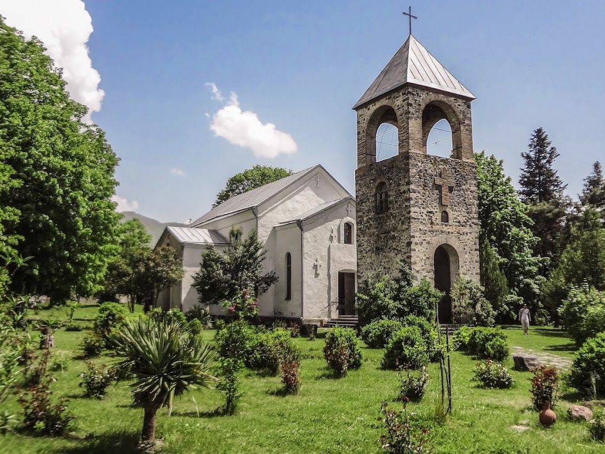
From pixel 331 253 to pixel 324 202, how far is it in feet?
18.4

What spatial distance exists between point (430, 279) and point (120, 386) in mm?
13677

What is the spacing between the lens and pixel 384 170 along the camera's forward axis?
21.7 meters

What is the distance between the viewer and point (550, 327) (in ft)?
93.5

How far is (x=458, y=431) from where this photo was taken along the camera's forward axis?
7.46 metres

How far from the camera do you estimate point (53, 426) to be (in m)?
7.37

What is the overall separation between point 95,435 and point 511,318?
1094 inches

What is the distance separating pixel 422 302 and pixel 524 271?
48.7ft

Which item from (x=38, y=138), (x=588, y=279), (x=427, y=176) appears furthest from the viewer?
(x=588, y=279)

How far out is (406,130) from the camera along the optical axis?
2077cm

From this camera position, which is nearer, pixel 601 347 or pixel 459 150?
pixel 601 347

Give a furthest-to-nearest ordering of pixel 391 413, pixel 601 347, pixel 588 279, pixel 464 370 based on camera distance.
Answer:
pixel 588 279 → pixel 464 370 → pixel 601 347 → pixel 391 413

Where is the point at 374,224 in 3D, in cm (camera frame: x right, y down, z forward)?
(345, -11, 2207)

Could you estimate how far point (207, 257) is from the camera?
1011 inches

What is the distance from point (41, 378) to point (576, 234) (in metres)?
32.8

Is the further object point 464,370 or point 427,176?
point 427,176

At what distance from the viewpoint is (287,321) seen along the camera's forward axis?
2542cm

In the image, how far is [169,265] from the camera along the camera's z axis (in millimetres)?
27768

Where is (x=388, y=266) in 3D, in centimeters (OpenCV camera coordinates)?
(393, 180, 2095)

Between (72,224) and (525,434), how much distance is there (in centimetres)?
1585

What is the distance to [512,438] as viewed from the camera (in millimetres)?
7040

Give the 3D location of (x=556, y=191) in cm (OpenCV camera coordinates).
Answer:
(2600, -359, 4707)

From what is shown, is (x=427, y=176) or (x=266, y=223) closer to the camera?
(x=427, y=176)
